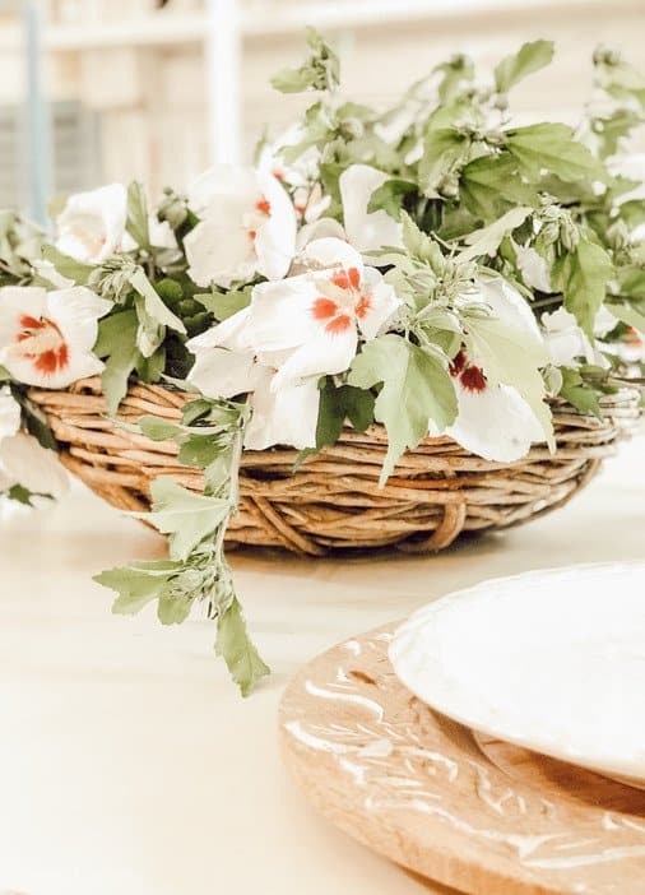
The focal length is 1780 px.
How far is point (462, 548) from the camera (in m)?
1.39
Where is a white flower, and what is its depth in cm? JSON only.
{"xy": [499, 402], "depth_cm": 113.1}
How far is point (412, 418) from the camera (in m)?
1.01
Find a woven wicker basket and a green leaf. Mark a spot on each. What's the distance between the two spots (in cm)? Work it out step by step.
Woven wicker basket: pixel (342, 476), depth ≈ 122.4 cm
Green leaf: pixel (404, 392), depth ≈ 100.3 cm
Gap across the image ≈ 6.0 cm
Depth gap = 122.4 - 100.3 = 22.1 cm
Total distance = √(gap across the image² + depth gap²) = √(6.0² + 22.1²) = 22.9 cm
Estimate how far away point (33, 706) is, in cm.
104.5
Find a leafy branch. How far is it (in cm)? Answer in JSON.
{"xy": [194, 534], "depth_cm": 103.6}
